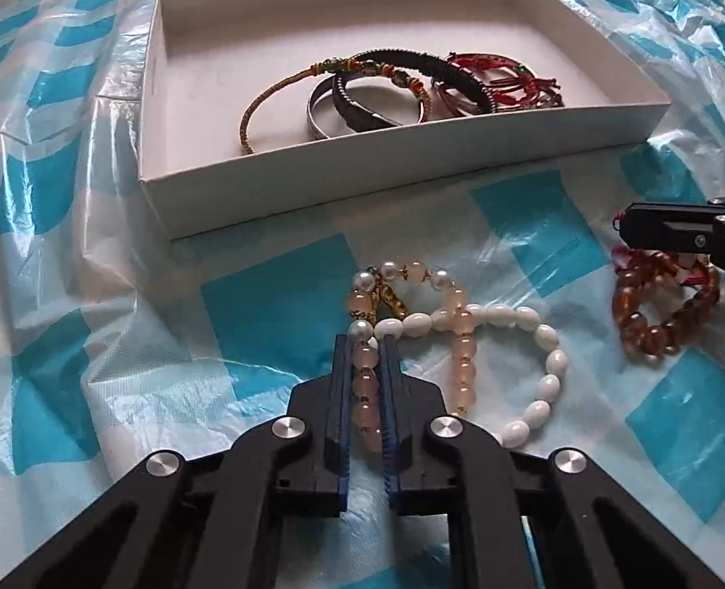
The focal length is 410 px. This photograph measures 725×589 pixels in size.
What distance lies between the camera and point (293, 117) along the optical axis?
182 mm

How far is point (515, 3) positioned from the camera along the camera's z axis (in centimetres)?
26.3

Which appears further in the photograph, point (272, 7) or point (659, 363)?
point (272, 7)

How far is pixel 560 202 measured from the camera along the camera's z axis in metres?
0.171

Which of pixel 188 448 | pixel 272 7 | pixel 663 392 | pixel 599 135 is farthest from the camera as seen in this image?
pixel 272 7

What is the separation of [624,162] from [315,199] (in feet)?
0.598

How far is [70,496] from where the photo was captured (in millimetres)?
93

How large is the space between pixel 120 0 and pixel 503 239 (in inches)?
16.91

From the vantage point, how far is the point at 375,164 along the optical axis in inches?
5.79

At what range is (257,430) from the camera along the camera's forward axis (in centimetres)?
8.1

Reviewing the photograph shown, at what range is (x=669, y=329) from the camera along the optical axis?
0.134 m

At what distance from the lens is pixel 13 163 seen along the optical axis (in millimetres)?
149

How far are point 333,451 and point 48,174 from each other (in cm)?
19.5

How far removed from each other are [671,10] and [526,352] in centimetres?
62.8

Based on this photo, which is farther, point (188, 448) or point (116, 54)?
point (116, 54)

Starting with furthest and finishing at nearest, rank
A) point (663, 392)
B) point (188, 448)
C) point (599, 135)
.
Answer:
point (599, 135) > point (663, 392) > point (188, 448)

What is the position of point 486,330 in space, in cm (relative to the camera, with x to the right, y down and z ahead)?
(4.3, 1.3, 13.6)

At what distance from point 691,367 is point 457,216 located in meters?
0.121

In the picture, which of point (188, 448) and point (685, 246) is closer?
point (188, 448)

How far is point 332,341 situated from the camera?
0.132 meters

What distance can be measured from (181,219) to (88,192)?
0.053 meters

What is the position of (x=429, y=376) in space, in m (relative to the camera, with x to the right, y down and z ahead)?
(0.021, 0.027, 0.127)

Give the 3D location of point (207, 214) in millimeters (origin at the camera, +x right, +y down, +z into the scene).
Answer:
(-57, -28, 140)
